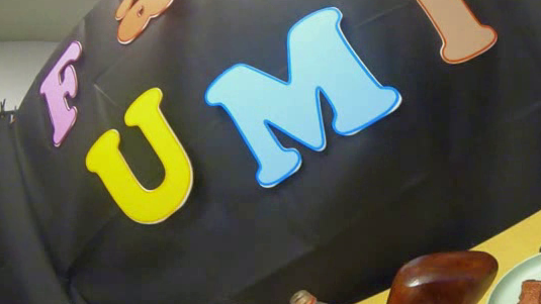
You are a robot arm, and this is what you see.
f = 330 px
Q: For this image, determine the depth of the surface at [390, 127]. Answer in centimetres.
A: 63.2 cm
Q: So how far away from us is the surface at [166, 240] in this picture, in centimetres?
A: 83.0 cm
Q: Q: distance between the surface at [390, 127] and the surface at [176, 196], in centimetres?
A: 54.9 cm
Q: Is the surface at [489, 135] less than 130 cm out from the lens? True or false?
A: True
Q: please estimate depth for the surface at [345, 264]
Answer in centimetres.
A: 69.0 cm
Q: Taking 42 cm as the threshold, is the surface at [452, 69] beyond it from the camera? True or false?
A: True
